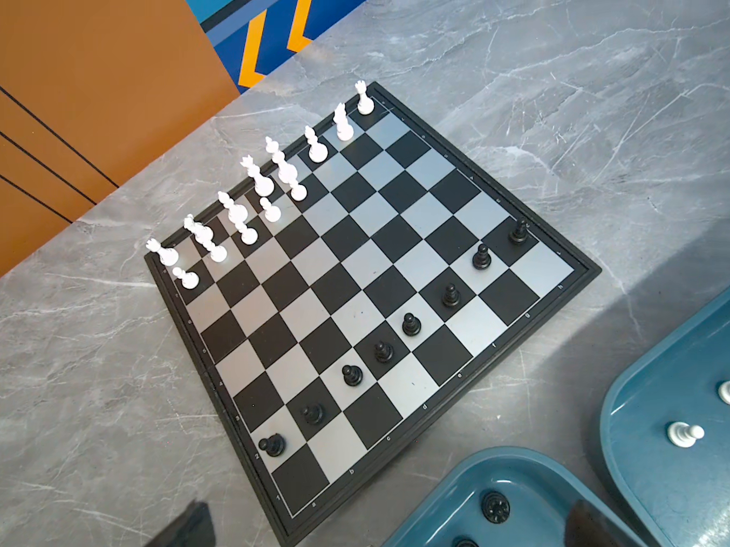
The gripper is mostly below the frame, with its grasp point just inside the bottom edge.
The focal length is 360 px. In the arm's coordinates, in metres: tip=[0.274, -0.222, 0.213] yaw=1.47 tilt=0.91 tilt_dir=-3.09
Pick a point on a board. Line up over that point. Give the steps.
Board: at (362, 290)
Where the gripper would land: (428, 506)
Error right in the image ≈ -0.055 m
Error up in the image ≈ 0.161 m
Image right, in the arm's axes = (cos(yaw), sin(yaw)) = (cos(1.47), sin(1.47)) = (0.101, 0.995)
Image up, in the arm's axes = (-sin(yaw), cos(yaw)) = (-0.995, 0.101)
Move = error right × image right + error up × image up = -0.055 × (0.101, 0.995) + 0.161 × (-0.995, 0.101) = (-0.166, -0.038) m
New position = tip + move = (0.274, -0.222) + (-0.166, -0.038) = (0.108, -0.260) m
Distance to move = √((-0.166)² + (-0.038)²) = 0.170 m
Lined up before the move (within 0.02 m)? 0.170 ≥ 0.02, so no
